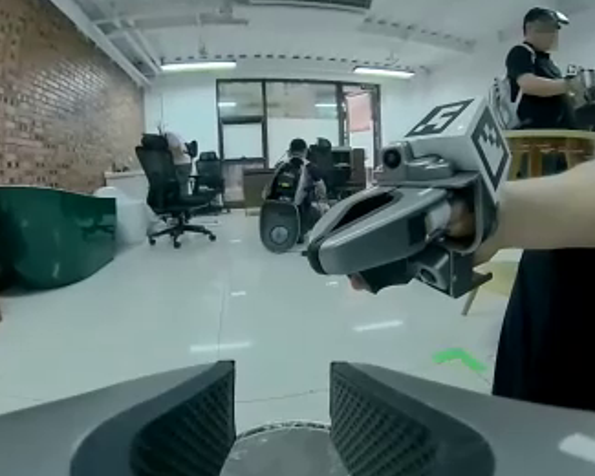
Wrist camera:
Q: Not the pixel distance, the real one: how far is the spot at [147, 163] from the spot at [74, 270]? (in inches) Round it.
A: Looks like 53 inches.
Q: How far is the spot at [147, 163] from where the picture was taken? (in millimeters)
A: It's roughly 2455 millimeters from the lens.
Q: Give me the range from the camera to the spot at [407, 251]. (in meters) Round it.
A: Somewhere near 0.18 meters.
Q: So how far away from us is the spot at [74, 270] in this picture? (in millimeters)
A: Roughly 1495 millimeters from the viewpoint.
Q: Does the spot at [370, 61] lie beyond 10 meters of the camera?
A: No.
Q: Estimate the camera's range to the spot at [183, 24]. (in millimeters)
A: Close to 2706 millimeters.
